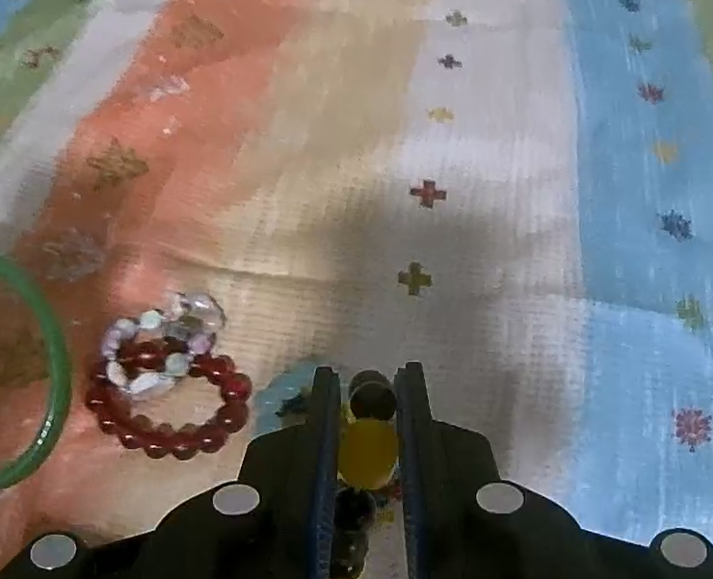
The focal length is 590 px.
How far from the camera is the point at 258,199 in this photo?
1.058 ft

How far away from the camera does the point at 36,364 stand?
27.3 cm

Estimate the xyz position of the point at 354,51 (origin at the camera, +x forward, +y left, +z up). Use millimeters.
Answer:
(382, 2, 162)

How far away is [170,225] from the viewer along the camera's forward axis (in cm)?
31.7

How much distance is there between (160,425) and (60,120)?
23.8 centimetres

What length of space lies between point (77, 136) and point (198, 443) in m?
0.228

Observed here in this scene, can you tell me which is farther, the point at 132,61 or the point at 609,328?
the point at 132,61

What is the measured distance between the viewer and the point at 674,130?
331 mm

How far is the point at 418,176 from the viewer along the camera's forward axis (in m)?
0.322

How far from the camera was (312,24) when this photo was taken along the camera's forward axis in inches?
15.69

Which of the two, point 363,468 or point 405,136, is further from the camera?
point 405,136

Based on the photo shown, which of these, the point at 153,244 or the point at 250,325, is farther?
the point at 153,244

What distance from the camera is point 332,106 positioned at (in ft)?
1.165

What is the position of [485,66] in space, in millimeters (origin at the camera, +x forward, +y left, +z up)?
(367, -85, 147)

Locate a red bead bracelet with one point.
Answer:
[168, 397]

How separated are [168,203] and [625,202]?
0.258 meters

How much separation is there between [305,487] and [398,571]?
6.49 inches

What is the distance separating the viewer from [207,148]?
344 mm
